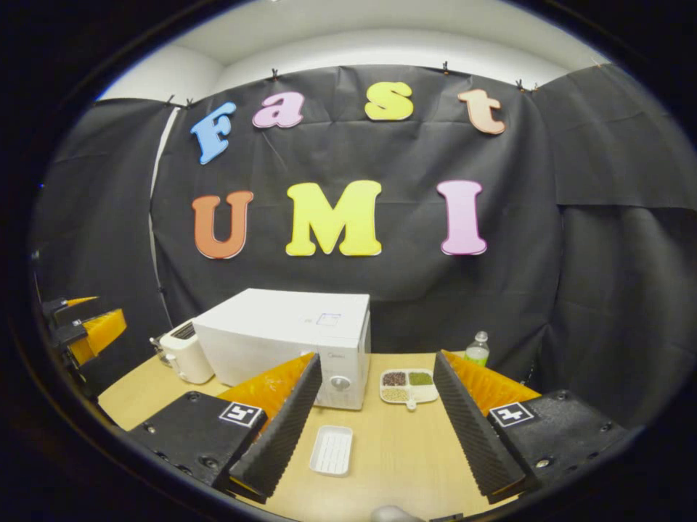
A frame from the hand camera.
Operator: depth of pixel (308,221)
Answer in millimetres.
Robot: 834 mm
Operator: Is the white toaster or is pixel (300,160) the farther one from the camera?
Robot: pixel (300,160)
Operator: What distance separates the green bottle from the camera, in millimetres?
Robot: 450 mm
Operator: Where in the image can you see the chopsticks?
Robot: not in view
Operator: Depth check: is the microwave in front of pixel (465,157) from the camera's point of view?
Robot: yes
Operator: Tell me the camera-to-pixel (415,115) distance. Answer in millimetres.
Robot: 701 mm
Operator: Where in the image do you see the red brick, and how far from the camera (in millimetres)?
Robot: no red brick in this image
